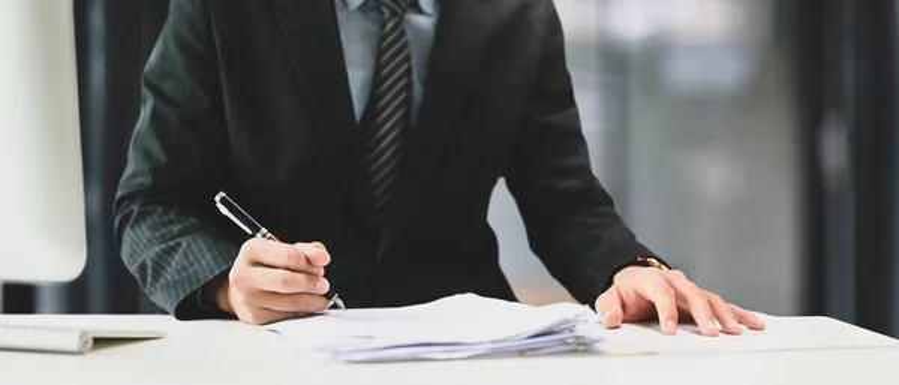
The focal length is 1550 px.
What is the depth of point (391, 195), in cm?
167.9
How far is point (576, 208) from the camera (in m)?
1.680
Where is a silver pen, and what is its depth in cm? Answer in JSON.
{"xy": [256, 231], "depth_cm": 136.9}
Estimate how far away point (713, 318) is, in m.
1.306
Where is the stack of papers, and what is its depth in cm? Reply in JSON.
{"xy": [444, 330], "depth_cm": 119.3}
